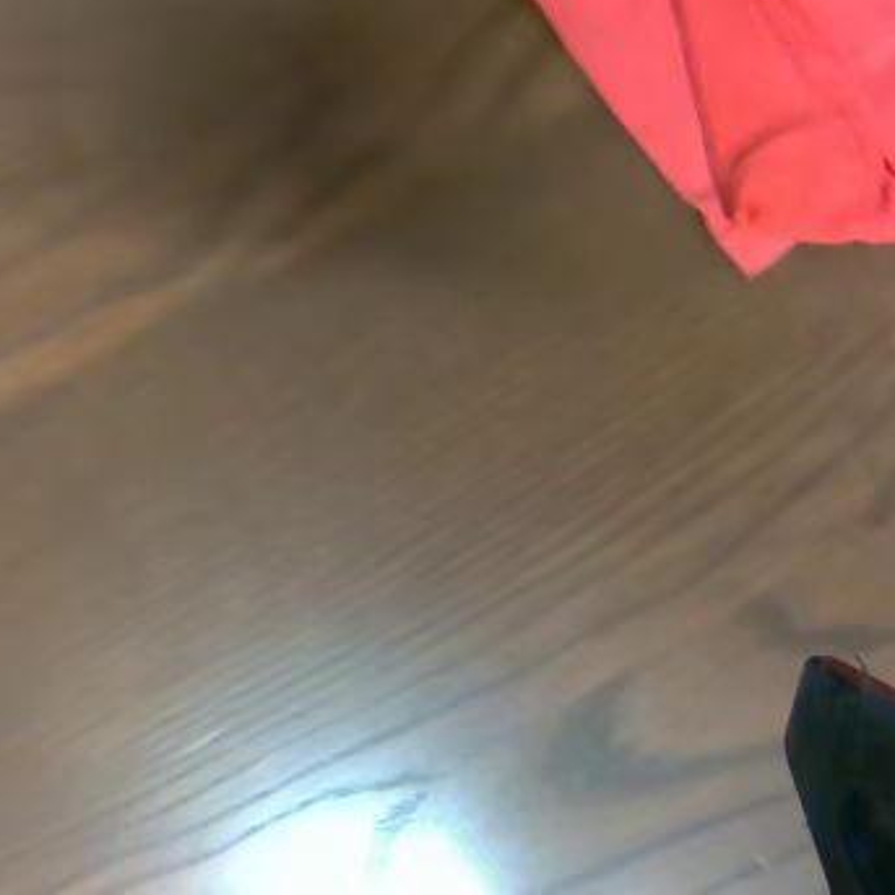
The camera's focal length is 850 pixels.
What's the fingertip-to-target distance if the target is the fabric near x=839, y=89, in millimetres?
Distance is 290 mm.

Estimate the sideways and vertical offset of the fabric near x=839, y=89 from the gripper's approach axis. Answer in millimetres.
It's 159 mm to the right and 56 mm up in the gripper's frame.

